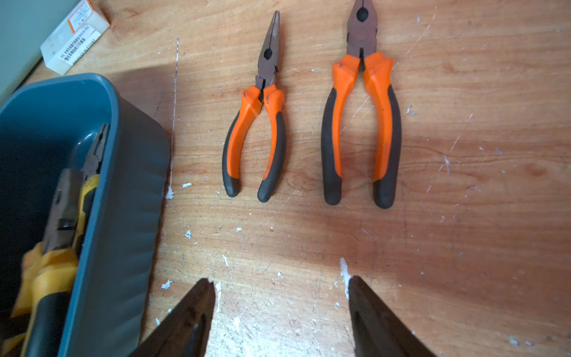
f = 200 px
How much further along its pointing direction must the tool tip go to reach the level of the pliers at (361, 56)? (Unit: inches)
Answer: 4.8 inches
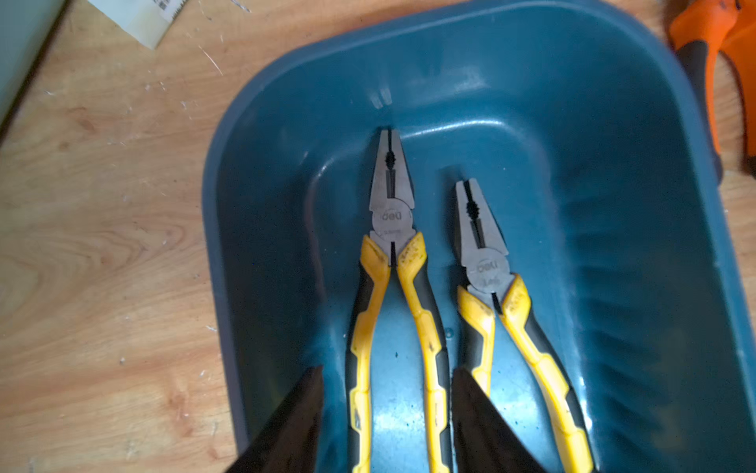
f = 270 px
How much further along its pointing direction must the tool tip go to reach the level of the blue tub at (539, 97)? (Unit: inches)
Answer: 2.9 inches
